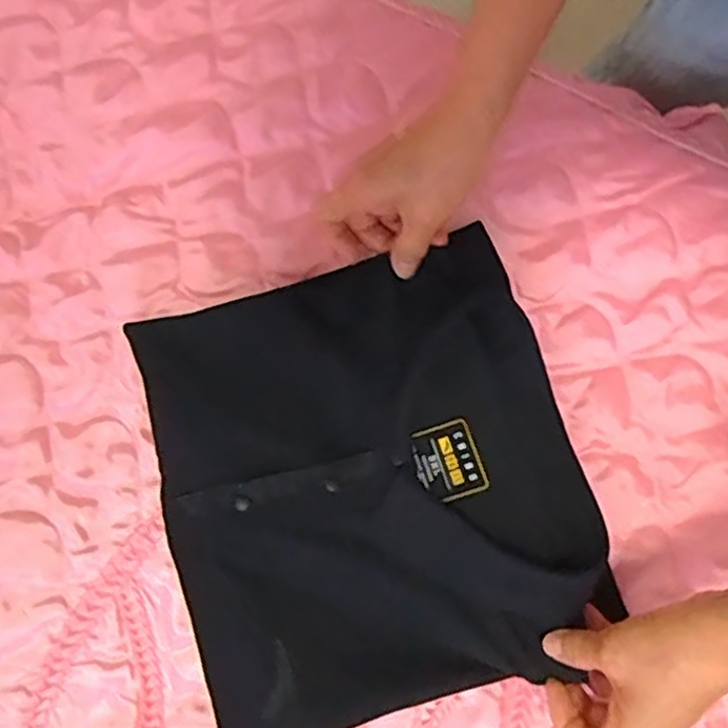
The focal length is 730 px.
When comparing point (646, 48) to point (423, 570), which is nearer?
point (423, 570)

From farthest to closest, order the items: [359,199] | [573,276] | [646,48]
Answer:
1. [646,48]
2. [573,276]
3. [359,199]

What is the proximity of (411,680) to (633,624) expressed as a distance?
0.137 metres

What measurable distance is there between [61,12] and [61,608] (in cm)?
43.6

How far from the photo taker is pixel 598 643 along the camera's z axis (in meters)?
0.388

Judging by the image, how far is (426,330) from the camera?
0.464m

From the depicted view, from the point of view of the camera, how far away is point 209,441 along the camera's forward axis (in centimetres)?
46.1

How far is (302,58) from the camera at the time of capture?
53.3cm

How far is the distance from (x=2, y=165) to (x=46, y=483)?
0.241m

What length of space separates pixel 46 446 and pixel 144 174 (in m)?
0.207

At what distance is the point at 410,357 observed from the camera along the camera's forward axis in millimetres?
464

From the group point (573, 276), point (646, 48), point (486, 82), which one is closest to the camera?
point (486, 82)

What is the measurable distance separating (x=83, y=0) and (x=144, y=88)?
0.093 meters

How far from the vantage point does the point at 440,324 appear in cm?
45.8

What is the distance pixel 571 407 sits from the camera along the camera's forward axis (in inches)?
19.18

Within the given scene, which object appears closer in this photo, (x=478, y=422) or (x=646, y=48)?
(x=478, y=422)

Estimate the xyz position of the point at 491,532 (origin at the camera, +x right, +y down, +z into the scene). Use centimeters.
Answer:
(8.0, 10.5, 45.4)

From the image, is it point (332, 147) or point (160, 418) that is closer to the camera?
point (160, 418)

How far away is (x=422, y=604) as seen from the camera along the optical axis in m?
0.447

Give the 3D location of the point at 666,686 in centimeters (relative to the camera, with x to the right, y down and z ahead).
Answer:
(14.9, 15.9, 35.8)

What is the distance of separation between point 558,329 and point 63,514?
14.08 inches

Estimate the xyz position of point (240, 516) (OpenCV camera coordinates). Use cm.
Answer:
(-7.6, 9.3, 44.8)

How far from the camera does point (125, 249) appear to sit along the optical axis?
0.519 m
